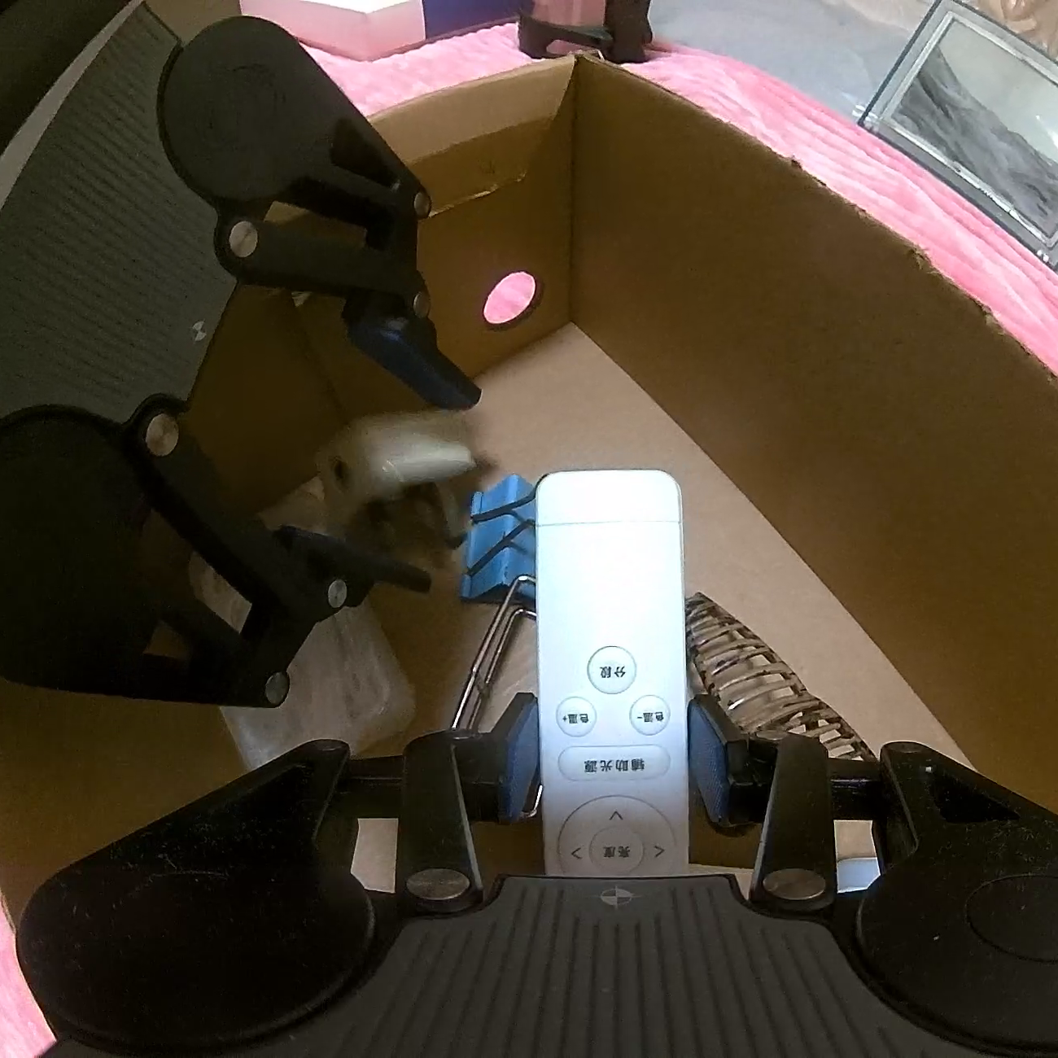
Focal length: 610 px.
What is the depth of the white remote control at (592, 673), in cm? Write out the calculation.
True size ~ 3.5 cm
Opposite edges: (538, 675), (687, 672)
Apparent size = sqrt((687 - 538)**2 + (675 - 672)**2) = 149 px
Distance = focal length * true size / apparent size = 610 * 3.5 / 149 = 14.3 cm
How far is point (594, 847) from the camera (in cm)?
12.7
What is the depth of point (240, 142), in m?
0.08
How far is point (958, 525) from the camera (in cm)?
13.8
